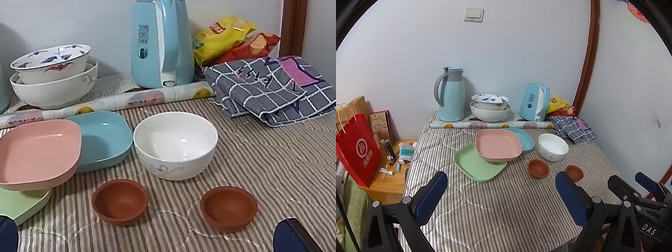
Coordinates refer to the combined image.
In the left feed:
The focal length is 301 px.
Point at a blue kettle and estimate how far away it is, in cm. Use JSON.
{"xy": [162, 44], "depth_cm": 59.6}
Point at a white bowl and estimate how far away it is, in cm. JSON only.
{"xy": [176, 144], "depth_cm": 47.8}
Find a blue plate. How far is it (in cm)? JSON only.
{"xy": [106, 139], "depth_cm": 51.5}
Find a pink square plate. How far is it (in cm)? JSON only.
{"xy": [35, 159], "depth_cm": 43.9}
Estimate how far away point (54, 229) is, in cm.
37.0
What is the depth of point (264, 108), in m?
0.513
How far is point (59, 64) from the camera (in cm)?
54.5
